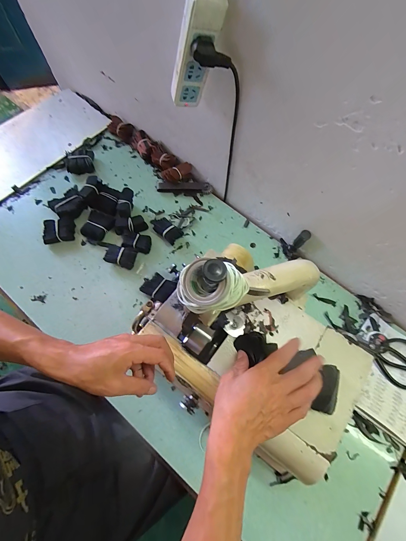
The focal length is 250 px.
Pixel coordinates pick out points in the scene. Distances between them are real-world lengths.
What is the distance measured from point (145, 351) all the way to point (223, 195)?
49.9 cm

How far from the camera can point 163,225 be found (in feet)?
2.028

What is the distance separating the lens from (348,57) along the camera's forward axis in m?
0.432

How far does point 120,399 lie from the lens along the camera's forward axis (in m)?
0.495

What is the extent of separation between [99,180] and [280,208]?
17.80 inches

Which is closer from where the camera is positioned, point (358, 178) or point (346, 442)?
point (358, 178)

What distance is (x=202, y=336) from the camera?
41.9 cm

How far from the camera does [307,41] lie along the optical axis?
16.01 inches

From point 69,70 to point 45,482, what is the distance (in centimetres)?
94.2

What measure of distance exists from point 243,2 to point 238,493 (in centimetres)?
61.3

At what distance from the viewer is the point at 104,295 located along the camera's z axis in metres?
0.572

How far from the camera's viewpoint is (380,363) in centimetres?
55.1

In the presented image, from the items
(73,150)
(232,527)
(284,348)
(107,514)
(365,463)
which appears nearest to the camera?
(232,527)

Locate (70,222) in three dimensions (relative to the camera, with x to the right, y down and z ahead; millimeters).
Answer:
(-319, -115, 604)

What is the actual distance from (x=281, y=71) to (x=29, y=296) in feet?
2.190

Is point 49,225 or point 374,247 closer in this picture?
point 374,247

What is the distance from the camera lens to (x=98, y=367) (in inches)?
11.91

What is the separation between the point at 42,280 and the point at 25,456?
0.345m

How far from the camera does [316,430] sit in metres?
0.377

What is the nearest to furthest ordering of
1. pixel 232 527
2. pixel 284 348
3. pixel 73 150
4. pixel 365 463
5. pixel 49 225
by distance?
1. pixel 232 527
2. pixel 284 348
3. pixel 365 463
4. pixel 49 225
5. pixel 73 150

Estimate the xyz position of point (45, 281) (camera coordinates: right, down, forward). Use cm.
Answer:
(-36.0, 2.4, 57.5)

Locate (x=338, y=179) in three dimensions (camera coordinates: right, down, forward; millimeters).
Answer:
(236, -159, 440)

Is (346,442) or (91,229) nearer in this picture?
(346,442)
